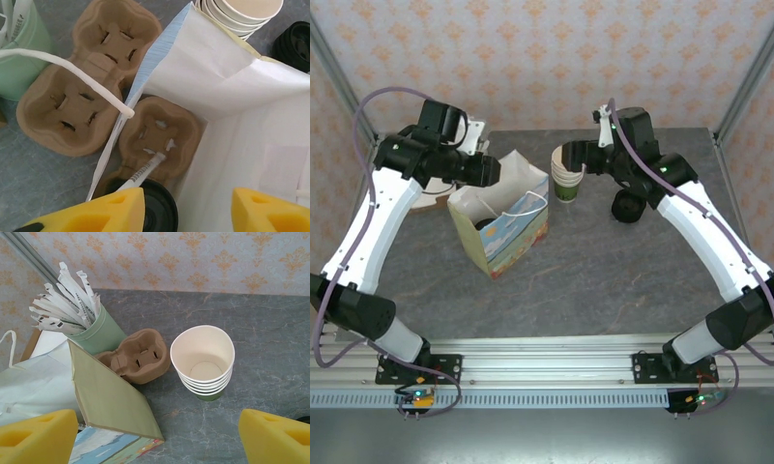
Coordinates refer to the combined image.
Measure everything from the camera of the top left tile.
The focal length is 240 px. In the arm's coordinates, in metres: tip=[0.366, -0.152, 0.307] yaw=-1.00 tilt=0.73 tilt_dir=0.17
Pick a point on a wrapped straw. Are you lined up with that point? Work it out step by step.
Wrapped straw: pixel (143, 169)
Spot straight below the gripper: (128, 172)
Gap right in the picture ≈ 0.017 m
Gap up in the picture ≈ 0.003 m
Picture right, in the arm's axes = (cos(yaw), sin(yaw)) = (cos(-1.00), sin(-1.00)) = (0.540, -0.841)
Picture up, in the arm's axes = (-sin(yaw), cos(yaw)) = (0.841, 0.540)
Move = gap right * picture right + gap up * picture up = 0.017 * (0.540, -0.841) + 0.003 * (0.841, 0.540) = (0.012, -0.013) m
New position = tip + move = (0.366, -0.152) + (0.012, -0.013) = (0.378, -0.165) m
Length of the move = sqrt(0.012^2 + (-0.013)^2) = 0.018 m
Lined up (within 0.02 m)? 0.018 < 0.02, so yes
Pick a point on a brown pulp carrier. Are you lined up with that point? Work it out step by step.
Brown pulp carrier: pixel (159, 139)
Spot straight below the gripper: (128, 172)
Gap right in the picture ≈ 0.049 m
Gap up in the picture ≈ 0.048 m
Picture right, in the arm's axes = (cos(yaw), sin(yaw)) = (cos(-1.00), sin(-1.00)) = (0.540, -0.841)
Picture up, in the arm's axes = (-sin(yaw), cos(yaw)) = (0.841, 0.540)
Move = gap right * picture right + gap up * picture up = 0.049 * (0.540, -0.841) + 0.048 * (0.841, 0.540) = (0.067, -0.015) m
New position = tip + move = (0.366, -0.152) + (0.067, -0.015) = (0.433, -0.167) m
Length of the move = sqrt(0.067^2 + (-0.015)^2) = 0.069 m
Lined up (within 0.02 m)? 0.069 >= 0.02, so no
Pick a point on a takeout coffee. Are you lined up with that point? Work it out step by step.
Takeout coffee: pixel (155, 218)
Spot straight below the gripper: (128, 172)
Gap right in the picture ≈ 0.019 m
Gap up in the picture ≈ -0.042 m
Picture right, in the arm's axes = (cos(yaw), sin(yaw)) = (cos(-1.00), sin(-1.00)) = (0.540, -0.841)
Picture up, in the arm's axes = (-sin(yaw), cos(yaw)) = (0.841, 0.540)
Move = gap right * picture right + gap up * picture up = 0.019 * (0.540, -0.841) + (-0.042) * (0.841, 0.540) = (-0.025, -0.039) m
New position = tip + move = (0.366, -0.152) + (-0.025, -0.039) = (0.341, -0.191) m
Length of the move = sqrt((-0.025)^2 + (-0.039)^2) = 0.046 m
Lined up (within 0.02 m)? 0.046 >= 0.02, so no
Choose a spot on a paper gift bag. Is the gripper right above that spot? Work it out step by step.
Paper gift bag: pixel (255, 120)
Spot straight below the gripper: (128, 172)
Gap right in the picture ≈ 0.103 m
Gap up in the picture ≈ 0.051 m
Picture right, in the arm's axes = (cos(yaw), sin(yaw)) = (cos(-1.00), sin(-1.00)) = (0.540, -0.841)
Picture up, in the arm's axes = (-sin(yaw), cos(yaw)) = (0.841, 0.540)
Move = gap right * picture right + gap up * picture up = 0.103 * (0.540, -0.841) + 0.051 * (0.841, 0.540) = (0.099, -0.059) m
New position = tip + move = (0.366, -0.152) + (0.099, -0.059) = (0.465, -0.211) m
Length of the move = sqrt(0.099^2 + (-0.059)^2) = 0.115 m
Lined up (within 0.02 m)? 0.115 >= 0.02, so no
